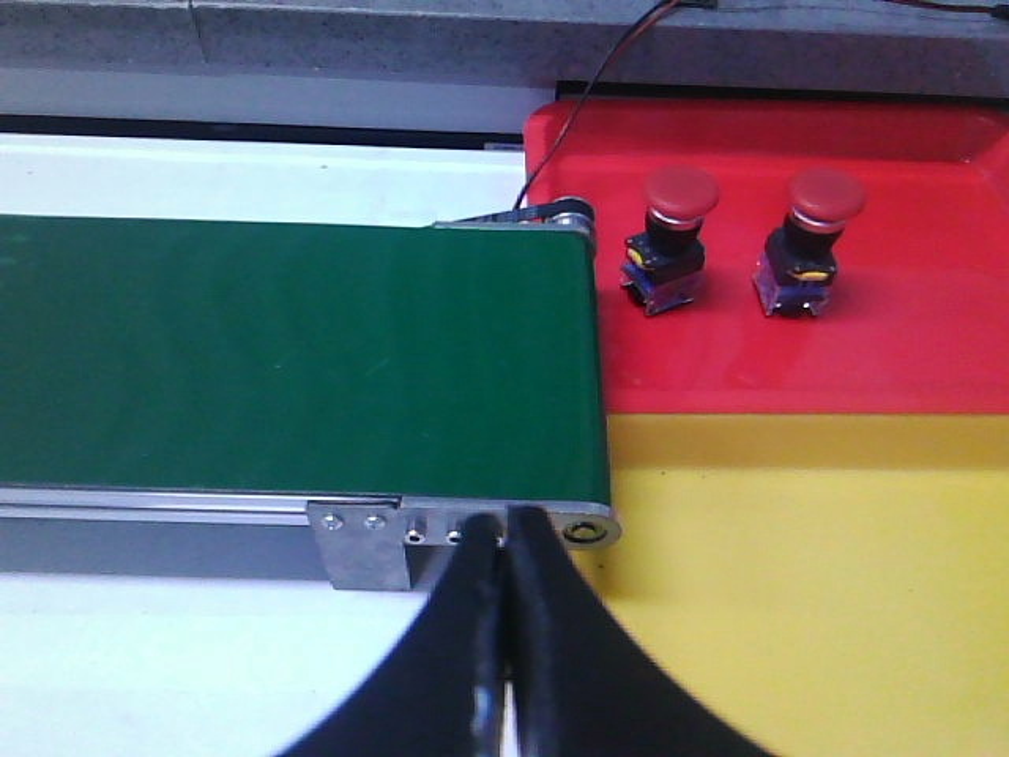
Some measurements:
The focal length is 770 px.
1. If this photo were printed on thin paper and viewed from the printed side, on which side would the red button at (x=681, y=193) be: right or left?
right
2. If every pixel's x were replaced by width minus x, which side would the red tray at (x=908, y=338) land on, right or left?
left
